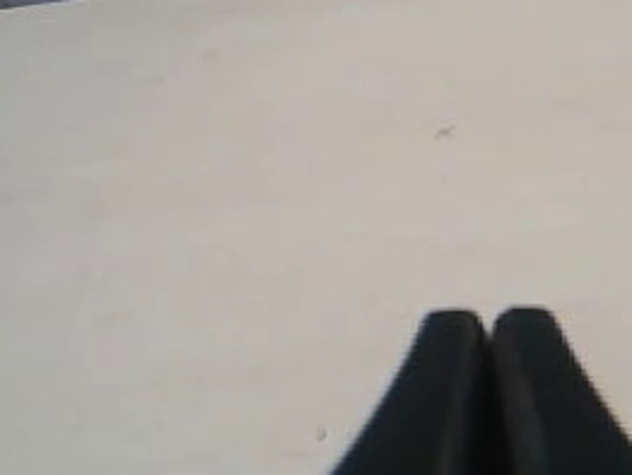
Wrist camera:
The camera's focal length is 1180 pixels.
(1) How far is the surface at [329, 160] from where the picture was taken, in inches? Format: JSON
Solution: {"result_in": 20.8}
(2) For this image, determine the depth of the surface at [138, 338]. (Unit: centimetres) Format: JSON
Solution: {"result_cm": 45.7}
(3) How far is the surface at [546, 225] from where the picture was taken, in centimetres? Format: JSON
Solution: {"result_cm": 45.8}
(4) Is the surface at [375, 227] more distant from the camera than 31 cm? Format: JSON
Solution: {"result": true}
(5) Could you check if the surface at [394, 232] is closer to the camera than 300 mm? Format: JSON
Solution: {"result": false}
